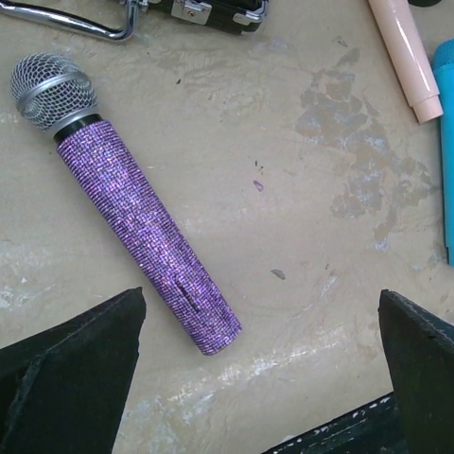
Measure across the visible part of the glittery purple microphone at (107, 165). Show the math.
Actual span ≈ 23.3 cm
Edges: (25, 57), (236, 335)
Span in the image = √((236 - 25)² + (335 - 57)²) = 349 px
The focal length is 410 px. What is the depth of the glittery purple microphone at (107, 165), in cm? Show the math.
Depth = focal length · actual span / span in the image = 410 · 23.3 / 349 = 27.4 cm
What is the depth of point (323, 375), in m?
0.366
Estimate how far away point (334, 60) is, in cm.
39.7
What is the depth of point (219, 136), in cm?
34.6
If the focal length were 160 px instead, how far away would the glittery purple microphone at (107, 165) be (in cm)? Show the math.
Depth = focal length · actual span / span in the image = 160 · 23.3 / 349 = 10.7 cm
